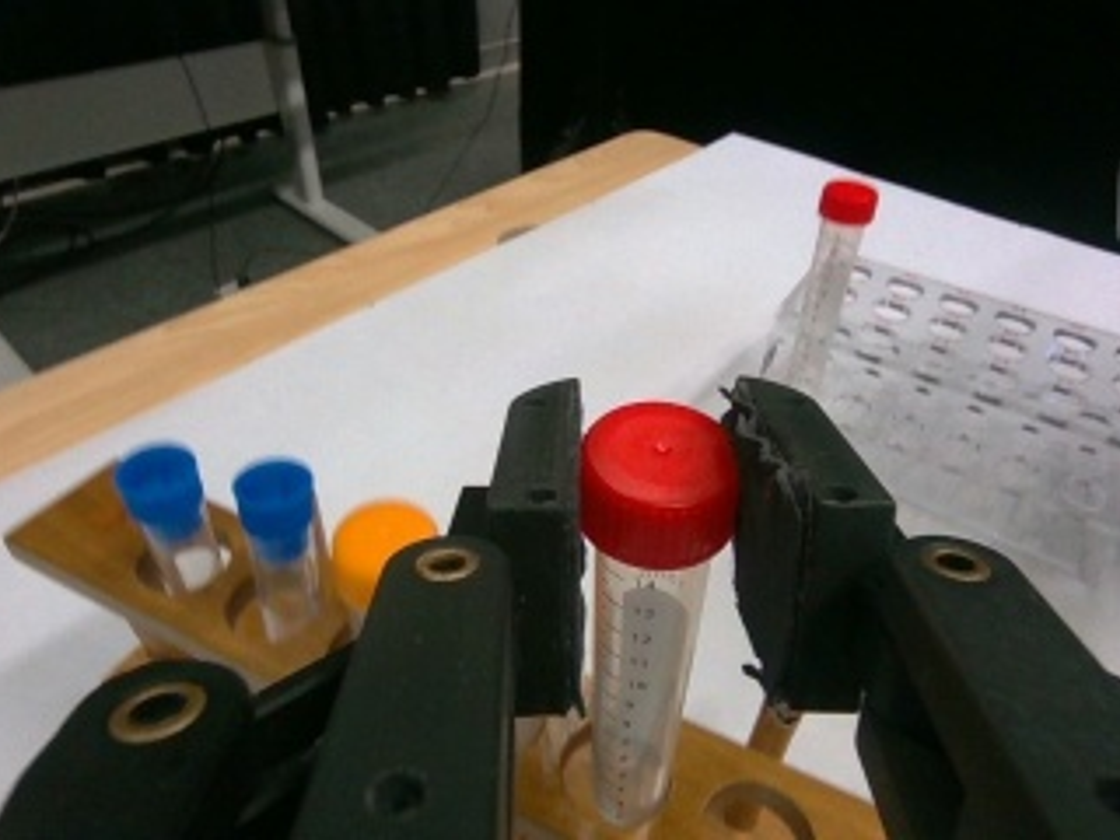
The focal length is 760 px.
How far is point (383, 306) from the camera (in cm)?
44.1
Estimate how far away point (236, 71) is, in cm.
160.1
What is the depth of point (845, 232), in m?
0.290
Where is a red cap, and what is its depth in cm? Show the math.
Pixel: (659, 477)
Endpoints: (659, 404), (659, 568)
Size in the image = 568 - 404 = 164 px
True size ≈ 2.1 cm
Distance = focal length · true size / size in the image = 760 · 2.1 / 164 = 9.7 cm
